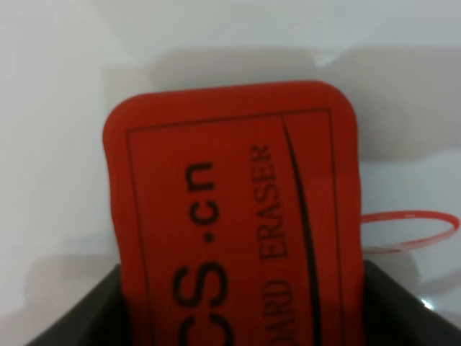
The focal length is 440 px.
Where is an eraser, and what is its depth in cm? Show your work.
Location: (230, 217)
Opposite edges: (113, 224), (361, 212)
Span in pixels = √((361 - 113)² + (224 - 212)²) = 248 px
Actual span ≈ 5.4 cm
Depth = focal length × actual span / span in pixels = 440 × 5.4 / 248 = 9.6 cm
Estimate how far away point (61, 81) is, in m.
0.11
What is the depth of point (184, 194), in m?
0.09
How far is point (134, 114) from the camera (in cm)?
9.2
